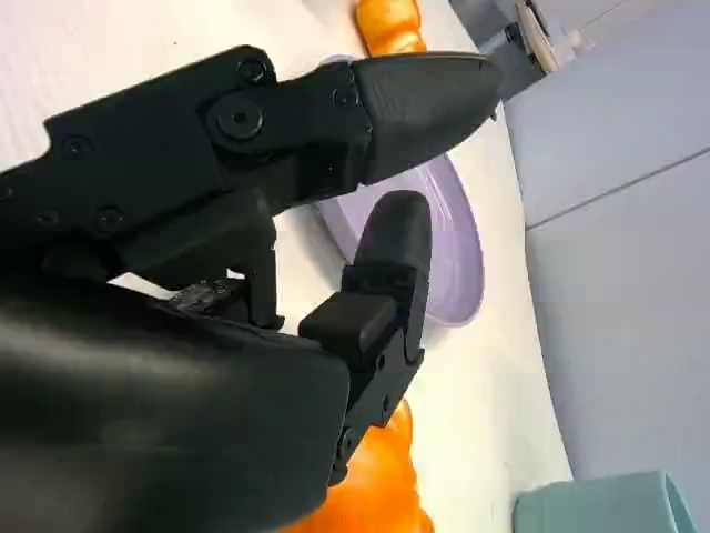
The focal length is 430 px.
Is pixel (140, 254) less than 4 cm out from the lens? no
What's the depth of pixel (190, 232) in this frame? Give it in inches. approx. 2.7 in
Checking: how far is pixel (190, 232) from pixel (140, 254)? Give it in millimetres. approx. 8 mm
